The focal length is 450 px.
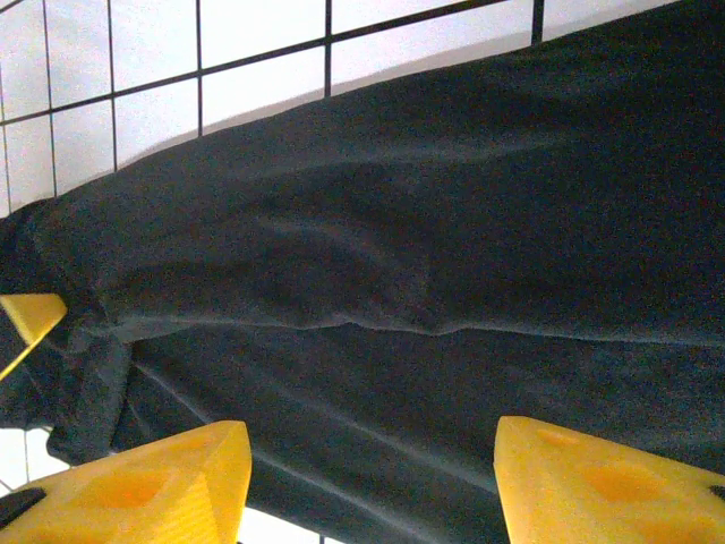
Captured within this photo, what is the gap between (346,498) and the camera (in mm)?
231

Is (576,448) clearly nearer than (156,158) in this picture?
Yes

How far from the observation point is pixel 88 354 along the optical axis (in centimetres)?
33.1

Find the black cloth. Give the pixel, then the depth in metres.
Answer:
(453, 227), 0.187 metres

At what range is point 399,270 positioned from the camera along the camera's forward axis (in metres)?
0.201

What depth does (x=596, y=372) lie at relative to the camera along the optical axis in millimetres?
163

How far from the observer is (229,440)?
8.2 cm

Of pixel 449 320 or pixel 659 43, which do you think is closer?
pixel 659 43

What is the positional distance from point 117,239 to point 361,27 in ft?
0.732

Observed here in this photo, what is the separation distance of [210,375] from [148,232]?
105 millimetres

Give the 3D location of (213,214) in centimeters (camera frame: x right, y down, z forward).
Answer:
(-8.8, -3.7, 26.6)

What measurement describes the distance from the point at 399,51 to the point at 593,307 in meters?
0.136

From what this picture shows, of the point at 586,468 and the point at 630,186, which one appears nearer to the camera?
the point at 586,468

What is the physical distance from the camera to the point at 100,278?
12.30 inches

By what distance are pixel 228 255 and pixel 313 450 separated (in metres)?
0.117

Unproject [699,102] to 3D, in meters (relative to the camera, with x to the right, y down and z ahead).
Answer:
(0.106, -0.055, 0.140)

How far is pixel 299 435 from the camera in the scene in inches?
9.57

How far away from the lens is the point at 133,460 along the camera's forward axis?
0.236 feet
